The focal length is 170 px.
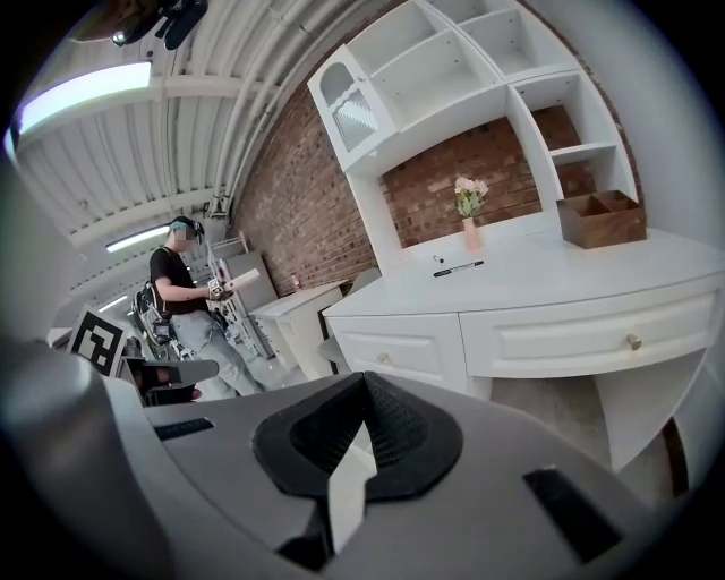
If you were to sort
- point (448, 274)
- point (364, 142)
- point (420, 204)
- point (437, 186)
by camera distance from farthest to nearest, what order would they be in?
point (420, 204), point (437, 186), point (364, 142), point (448, 274)

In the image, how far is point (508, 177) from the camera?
1.769 ft

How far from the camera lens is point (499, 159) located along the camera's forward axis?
1.731ft

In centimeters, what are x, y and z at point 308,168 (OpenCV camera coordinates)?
(-46.3, -98.0, 119.5)

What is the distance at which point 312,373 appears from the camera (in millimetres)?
1223

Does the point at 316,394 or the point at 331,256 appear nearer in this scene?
the point at 316,394

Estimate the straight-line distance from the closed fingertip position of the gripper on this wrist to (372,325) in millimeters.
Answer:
304

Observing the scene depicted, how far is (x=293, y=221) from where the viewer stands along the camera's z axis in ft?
5.115

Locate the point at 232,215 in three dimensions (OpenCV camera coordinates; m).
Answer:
(-2.580, -1.407, 2.697)

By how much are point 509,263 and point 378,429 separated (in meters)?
0.453

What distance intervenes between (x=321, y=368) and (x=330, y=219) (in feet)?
3.618

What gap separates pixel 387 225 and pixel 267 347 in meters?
2.287

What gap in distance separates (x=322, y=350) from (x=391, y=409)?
98.9 cm

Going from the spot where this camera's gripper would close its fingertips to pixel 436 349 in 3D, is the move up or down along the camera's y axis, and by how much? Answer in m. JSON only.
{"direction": "down", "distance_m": 0.071}

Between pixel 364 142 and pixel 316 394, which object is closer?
pixel 316 394

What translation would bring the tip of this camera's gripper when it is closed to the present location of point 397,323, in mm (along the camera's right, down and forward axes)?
(74, 23, 249)

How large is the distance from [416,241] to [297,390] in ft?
3.155

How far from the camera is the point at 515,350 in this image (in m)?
0.219

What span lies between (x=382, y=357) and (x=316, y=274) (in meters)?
1.367

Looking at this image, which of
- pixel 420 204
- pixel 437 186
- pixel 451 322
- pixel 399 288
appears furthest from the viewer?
pixel 420 204

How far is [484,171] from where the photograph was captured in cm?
59.1

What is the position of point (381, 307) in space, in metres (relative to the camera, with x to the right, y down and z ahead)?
(0.037, 0.046, 0.398)

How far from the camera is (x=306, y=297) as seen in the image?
1202 mm

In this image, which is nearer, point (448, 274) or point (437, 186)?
point (448, 274)

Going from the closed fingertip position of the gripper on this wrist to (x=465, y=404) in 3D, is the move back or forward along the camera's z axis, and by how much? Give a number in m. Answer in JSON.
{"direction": "back", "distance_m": 0.045}

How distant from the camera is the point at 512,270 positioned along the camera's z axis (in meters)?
0.301

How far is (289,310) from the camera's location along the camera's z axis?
995 mm
